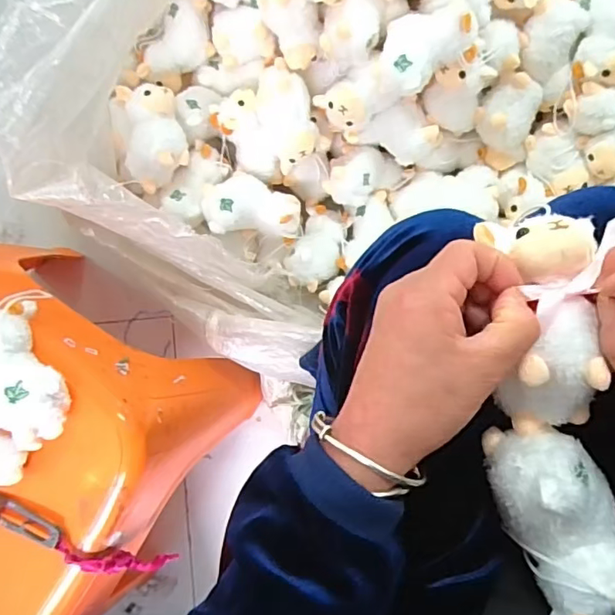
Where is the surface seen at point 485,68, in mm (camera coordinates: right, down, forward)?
(203, -273, 611)

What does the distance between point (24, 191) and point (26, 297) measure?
0.318ft

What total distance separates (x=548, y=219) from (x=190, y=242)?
39.1cm

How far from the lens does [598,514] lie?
1.000 feet

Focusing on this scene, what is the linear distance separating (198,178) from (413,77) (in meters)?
0.29

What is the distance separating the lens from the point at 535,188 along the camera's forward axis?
663 millimetres

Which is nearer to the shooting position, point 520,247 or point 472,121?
point 520,247

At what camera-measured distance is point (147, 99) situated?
0.63 m

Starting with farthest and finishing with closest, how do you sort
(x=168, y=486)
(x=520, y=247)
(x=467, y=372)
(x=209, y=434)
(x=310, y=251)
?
(x=310, y=251)
(x=209, y=434)
(x=168, y=486)
(x=520, y=247)
(x=467, y=372)

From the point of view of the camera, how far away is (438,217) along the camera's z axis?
365mm

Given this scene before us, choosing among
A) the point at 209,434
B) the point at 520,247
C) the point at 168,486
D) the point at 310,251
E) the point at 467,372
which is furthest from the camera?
the point at 310,251

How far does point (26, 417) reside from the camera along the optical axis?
43.4cm

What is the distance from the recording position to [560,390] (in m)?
0.29

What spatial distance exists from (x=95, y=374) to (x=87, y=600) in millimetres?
217

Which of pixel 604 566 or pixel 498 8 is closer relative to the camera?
pixel 604 566

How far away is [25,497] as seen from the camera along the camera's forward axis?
1.613 feet

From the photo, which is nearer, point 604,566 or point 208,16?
point 604,566

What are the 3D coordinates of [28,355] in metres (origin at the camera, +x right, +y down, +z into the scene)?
(-0.241, 0.042, 0.462)

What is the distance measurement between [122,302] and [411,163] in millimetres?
472

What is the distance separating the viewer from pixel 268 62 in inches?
26.47

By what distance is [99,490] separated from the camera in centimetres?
46.8

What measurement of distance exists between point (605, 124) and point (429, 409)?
521mm

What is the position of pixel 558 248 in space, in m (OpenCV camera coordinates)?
(0.132, -0.031, 0.281)
